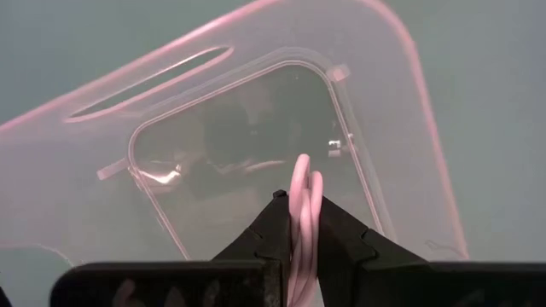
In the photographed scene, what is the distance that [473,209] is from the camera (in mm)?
166

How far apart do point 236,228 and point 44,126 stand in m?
0.123

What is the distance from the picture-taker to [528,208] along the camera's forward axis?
0.542 feet

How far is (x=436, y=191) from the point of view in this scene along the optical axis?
163mm

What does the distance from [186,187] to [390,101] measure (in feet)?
0.409

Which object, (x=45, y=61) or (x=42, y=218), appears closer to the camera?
(x=45, y=61)

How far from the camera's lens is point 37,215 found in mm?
166

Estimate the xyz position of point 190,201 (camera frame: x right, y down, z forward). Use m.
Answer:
(-0.051, 0.027, 0.164)

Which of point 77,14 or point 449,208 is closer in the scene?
point 77,14

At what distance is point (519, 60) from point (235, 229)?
0.182 metres

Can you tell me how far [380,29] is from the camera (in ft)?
0.457

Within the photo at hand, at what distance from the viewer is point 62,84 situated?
0.147 metres

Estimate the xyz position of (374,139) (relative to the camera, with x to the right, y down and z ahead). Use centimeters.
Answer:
(5.5, -0.9, 15.5)

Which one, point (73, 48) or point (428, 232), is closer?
point (73, 48)

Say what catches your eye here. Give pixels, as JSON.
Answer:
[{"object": "white USB-C cable", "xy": [304, 174]}]

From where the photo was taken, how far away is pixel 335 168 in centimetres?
15.9

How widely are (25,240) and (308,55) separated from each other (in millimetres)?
204

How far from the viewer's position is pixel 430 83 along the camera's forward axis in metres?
0.146
